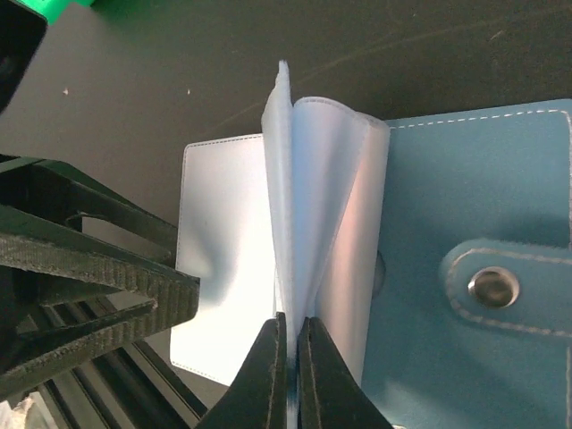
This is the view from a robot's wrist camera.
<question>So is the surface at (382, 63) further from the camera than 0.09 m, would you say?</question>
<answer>yes</answer>
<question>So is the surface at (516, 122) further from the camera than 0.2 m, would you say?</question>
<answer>no</answer>
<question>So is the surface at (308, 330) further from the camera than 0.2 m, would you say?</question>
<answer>no</answer>
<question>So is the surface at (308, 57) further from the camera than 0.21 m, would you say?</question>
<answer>no</answer>
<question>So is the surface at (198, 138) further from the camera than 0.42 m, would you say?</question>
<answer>no</answer>
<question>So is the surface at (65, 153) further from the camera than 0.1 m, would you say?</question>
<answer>yes</answer>
